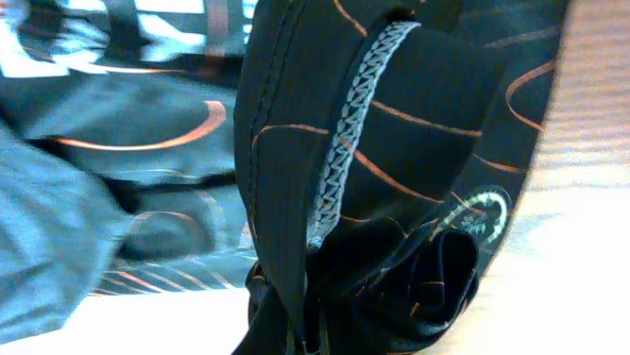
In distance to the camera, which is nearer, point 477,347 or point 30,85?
point 30,85

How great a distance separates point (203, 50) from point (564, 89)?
14.9 cm

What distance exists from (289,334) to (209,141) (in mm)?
98

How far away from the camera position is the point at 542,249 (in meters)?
0.21

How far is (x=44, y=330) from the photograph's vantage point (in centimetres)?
18.0

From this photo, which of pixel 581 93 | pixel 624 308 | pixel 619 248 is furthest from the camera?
pixel 624 308

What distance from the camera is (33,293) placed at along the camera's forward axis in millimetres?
168

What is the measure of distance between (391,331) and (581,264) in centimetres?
19.7

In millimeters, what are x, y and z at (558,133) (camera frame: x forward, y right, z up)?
(160, 112, 20)

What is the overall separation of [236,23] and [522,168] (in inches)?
5.67

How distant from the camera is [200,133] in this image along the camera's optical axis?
0.466 feet

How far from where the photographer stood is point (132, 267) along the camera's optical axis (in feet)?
0.61

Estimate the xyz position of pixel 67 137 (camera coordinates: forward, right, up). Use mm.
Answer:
(139, -103, 17)

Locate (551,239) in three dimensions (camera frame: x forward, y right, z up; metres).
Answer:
(0.205, 0.139, -0.036)

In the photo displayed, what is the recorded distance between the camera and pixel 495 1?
0.390 feet

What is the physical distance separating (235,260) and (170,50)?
4.49 inches

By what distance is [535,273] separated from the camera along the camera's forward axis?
0.23m

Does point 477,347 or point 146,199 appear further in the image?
point 477,347

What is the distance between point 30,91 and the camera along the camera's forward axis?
12.7 cm

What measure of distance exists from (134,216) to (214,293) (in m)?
0.08

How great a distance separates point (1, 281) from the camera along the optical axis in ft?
0.54

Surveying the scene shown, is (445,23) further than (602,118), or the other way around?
(602,118)

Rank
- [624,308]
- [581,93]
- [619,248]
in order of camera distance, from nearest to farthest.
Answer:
[581,93] → [619,248] → [624,308]
